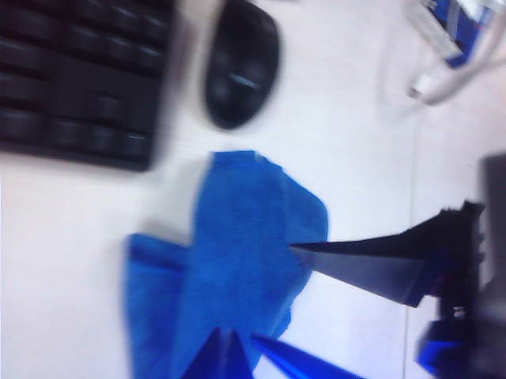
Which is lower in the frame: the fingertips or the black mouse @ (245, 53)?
The fingertips.
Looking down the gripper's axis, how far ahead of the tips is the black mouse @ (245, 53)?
About 23.8 cm.
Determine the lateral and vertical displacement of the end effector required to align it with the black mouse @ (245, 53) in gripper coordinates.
0.4 cm to the left and 3.6 cm up.
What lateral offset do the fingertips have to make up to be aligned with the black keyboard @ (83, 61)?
10.5 cm to the left.
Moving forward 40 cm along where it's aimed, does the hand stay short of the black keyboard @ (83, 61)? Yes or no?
No.
